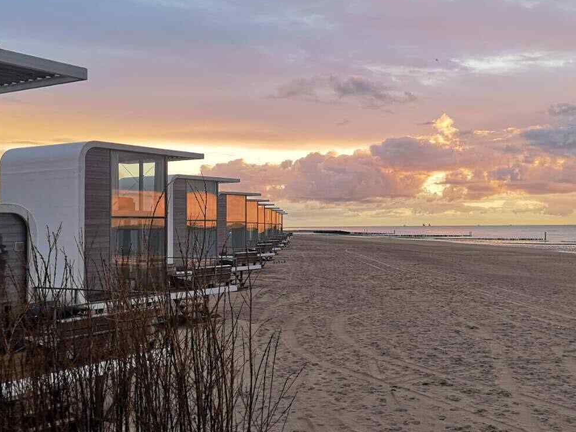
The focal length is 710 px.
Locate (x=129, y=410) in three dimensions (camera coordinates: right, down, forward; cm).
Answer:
(-65, 80, 301)

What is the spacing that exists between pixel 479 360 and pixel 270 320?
4.08 meters

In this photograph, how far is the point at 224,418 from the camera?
2.99 m

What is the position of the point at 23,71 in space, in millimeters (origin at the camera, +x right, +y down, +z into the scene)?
(-2386, -1308, 6619)

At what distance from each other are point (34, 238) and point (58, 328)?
6870mm

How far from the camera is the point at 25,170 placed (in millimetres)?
12477

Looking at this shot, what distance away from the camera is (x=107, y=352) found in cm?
312

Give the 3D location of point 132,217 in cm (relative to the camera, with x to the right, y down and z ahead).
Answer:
(-274, 3, 1292)

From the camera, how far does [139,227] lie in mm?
13121

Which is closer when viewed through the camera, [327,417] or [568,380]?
[327,417]

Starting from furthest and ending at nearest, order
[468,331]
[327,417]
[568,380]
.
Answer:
1. [468,331]
2. [568,380]
3. [327,417]

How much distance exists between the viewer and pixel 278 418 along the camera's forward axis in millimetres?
6059

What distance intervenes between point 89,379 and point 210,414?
54cm

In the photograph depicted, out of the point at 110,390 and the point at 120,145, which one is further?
the point at 120,145

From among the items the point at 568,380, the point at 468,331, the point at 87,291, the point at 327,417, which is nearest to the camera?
the point at 87,291

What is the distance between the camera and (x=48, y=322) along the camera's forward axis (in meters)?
3.13

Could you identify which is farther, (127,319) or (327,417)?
(327,417)

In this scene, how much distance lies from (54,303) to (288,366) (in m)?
5.43

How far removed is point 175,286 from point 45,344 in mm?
10116

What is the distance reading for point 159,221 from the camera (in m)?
14.2

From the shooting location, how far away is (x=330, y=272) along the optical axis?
74.7 feet

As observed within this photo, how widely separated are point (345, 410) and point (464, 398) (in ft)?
3.95

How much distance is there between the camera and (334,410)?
6457mm
